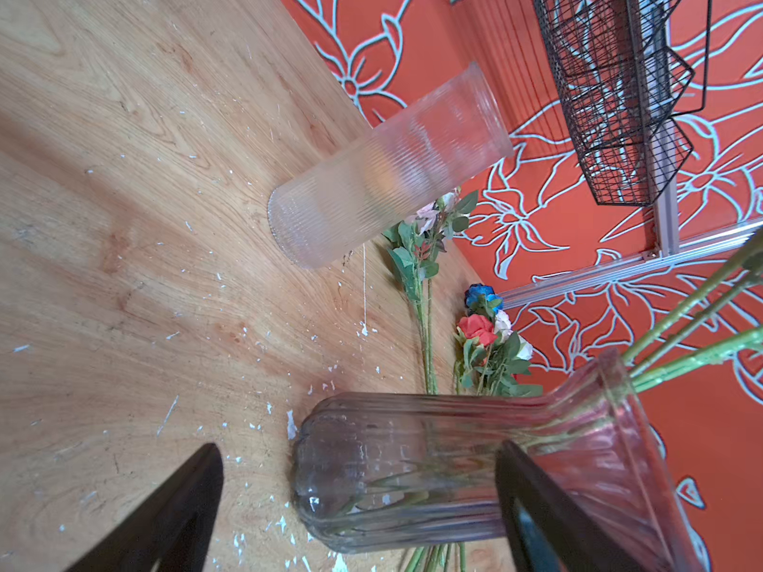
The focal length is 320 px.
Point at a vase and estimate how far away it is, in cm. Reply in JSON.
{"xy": [395, 457], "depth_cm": 19.9}
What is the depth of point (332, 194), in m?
0.266
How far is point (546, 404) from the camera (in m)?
0.171
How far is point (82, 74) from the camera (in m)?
0.205
